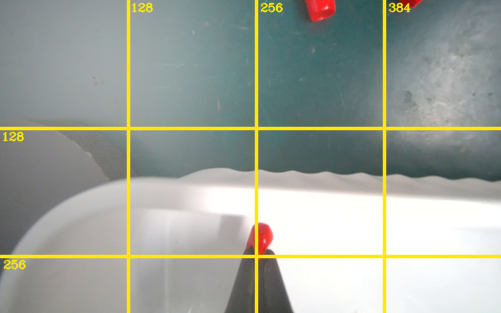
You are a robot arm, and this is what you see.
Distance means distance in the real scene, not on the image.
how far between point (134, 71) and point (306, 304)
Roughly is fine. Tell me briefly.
It comes to 0.14 meters.
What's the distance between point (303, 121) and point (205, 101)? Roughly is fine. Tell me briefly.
Looks like 0.05 meters.
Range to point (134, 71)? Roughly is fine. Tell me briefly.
Roughly 0.11 meters.
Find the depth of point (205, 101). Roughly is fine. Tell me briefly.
Roughly 0.11 meters from the viewpoint.
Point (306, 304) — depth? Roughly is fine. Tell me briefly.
Maybe 0.11 meters.
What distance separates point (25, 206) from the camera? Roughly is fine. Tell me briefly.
Roughly 0.11 meters from the viewpoint.
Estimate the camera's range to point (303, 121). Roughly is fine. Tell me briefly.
0.10 meters from the camera.
